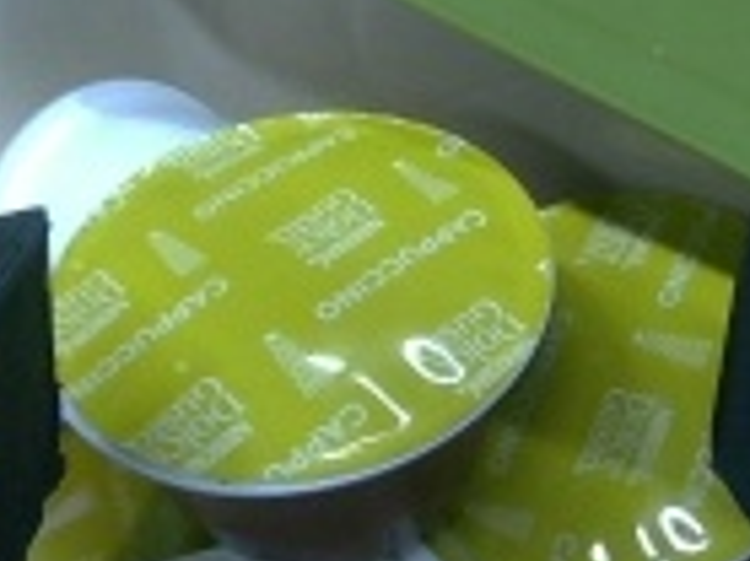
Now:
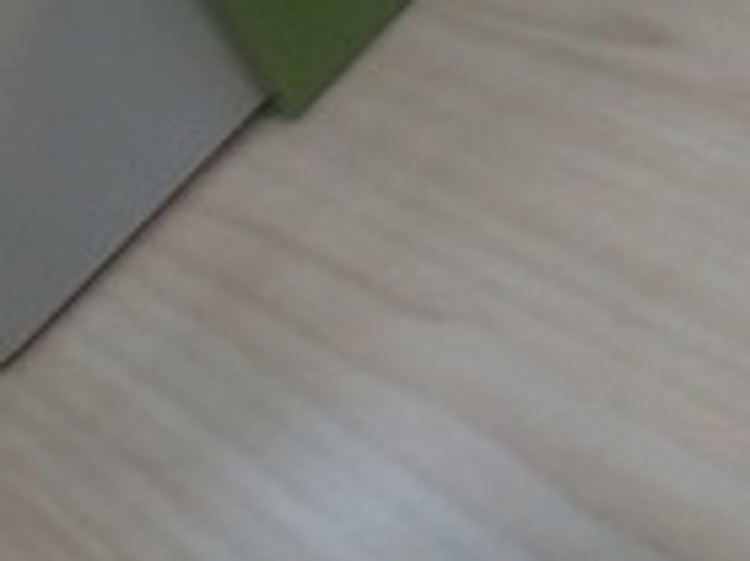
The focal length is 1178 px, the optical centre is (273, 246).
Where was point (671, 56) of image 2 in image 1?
out of view
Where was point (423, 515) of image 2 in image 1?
out of view
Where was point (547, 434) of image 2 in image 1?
out of view
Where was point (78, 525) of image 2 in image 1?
out of view
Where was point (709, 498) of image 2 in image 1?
out of view
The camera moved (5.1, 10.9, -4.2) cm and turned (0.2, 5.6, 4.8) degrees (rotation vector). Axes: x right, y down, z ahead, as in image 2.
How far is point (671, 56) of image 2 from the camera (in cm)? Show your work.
In image 1: out of view, so can't triangulate
Depth by eye ≈ 25.6 cm
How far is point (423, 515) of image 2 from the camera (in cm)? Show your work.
In image 1: out of view, so can't triangulate
Depth by eye ≈ 18.8 cm
